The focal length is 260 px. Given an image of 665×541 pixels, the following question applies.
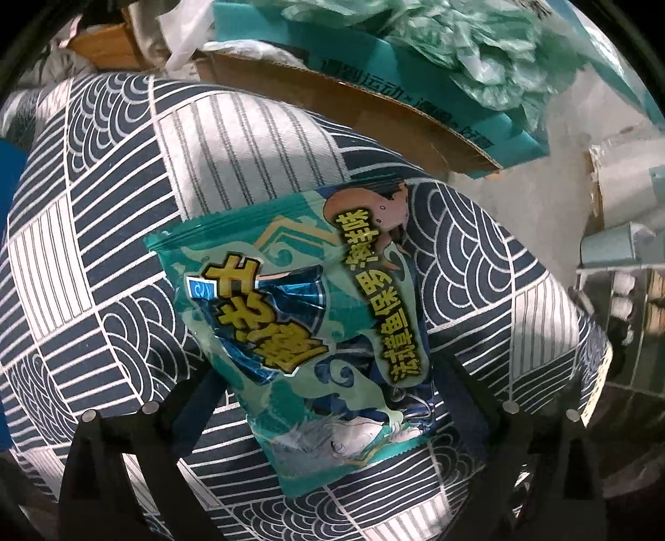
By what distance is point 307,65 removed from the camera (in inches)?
6.42

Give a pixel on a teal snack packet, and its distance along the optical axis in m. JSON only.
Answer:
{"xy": [306, 333], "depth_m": 0.088}

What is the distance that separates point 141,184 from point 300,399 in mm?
121

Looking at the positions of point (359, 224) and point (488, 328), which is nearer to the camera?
point (359, 224)

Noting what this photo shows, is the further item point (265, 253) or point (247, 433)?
point (247, 433)

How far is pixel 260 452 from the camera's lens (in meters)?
0.114

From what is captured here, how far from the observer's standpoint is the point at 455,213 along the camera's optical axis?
0.347 ft

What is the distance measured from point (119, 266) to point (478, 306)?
0.184 m

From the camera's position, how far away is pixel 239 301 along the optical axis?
0.272 feet

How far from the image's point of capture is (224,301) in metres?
0.082

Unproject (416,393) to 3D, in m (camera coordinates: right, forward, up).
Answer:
(0.040, 0.105, -0.052)

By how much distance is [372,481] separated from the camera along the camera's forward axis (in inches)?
4.99

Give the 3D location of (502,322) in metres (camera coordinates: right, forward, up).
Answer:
(0.100, 0.123, -0.024)

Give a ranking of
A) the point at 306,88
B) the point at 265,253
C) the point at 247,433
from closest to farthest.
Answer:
the point at 265,253 → the point at 247,433 → the point at 306,88

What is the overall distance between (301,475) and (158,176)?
0.163 metres

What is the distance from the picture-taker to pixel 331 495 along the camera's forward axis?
12.2 cm

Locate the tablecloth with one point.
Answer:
[104, 258]

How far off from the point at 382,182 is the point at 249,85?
215 mm

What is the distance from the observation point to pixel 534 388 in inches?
5.52
